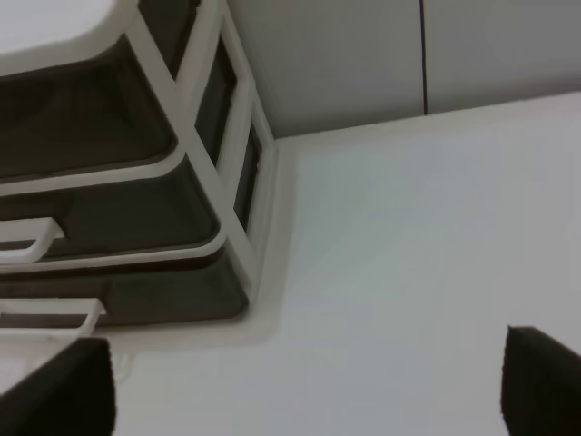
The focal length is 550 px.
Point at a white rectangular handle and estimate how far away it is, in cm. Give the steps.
Pixel: (41, 231)
Edges: (29, 219), (32, 263)
Size in pixels = sqrt((32 - 29)^2 + (263 - 219)^2) = 44 px
Real size: about 3.3 cm
Depth = focal length * real size / size in pixels = 550 * 3.3 / 44 = 41.2 cm
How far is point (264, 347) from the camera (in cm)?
46.7
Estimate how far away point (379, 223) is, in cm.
52.6
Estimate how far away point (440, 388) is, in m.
0.42
